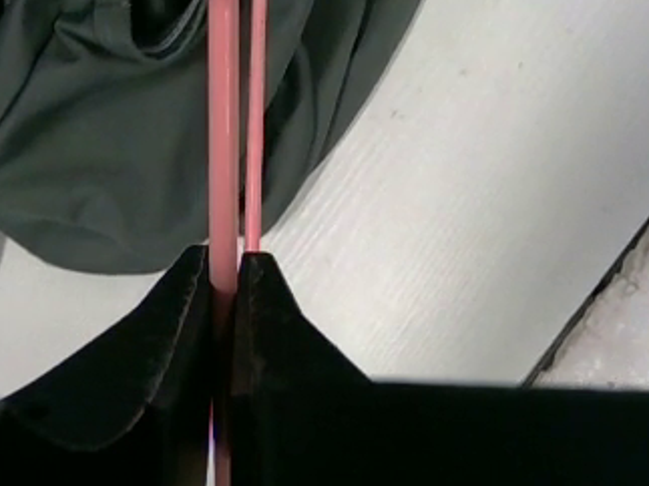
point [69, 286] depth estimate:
14.2 inches
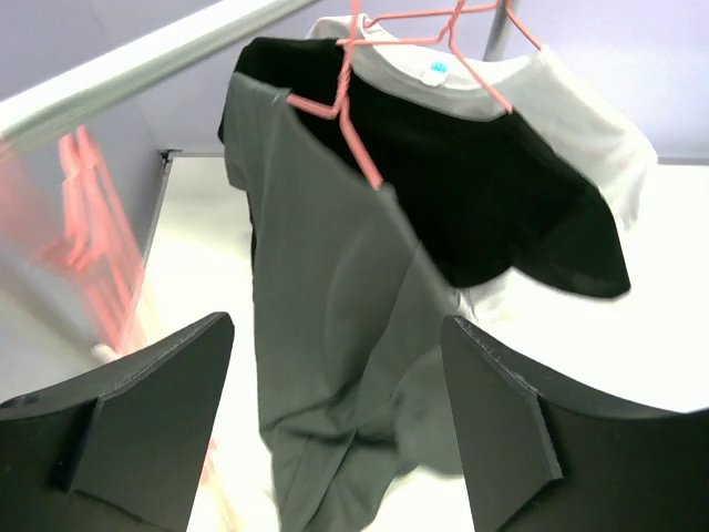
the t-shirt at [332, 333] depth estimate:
17.6 inches
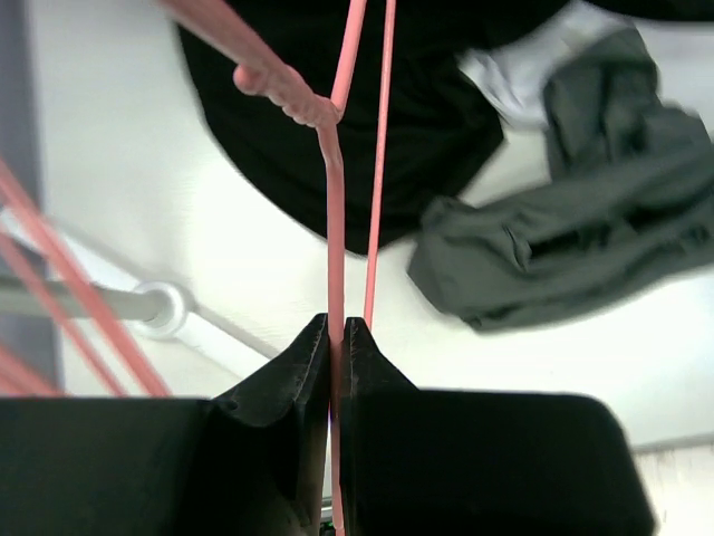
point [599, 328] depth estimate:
17.5 inches
